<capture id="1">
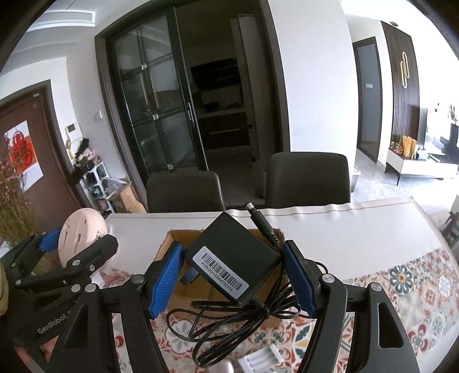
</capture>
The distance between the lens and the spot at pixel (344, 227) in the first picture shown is 46 cm.
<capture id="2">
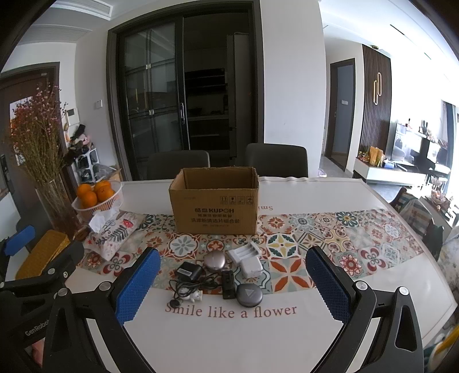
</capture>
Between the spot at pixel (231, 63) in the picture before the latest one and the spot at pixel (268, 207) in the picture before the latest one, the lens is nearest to the spot at pixel (268, 207) in the picture before the latest one.
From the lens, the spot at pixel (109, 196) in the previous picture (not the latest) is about 152 cm away.
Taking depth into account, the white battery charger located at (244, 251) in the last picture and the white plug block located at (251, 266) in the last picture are 7 cm apart.
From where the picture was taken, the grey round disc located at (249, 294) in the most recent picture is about 32 cm away.
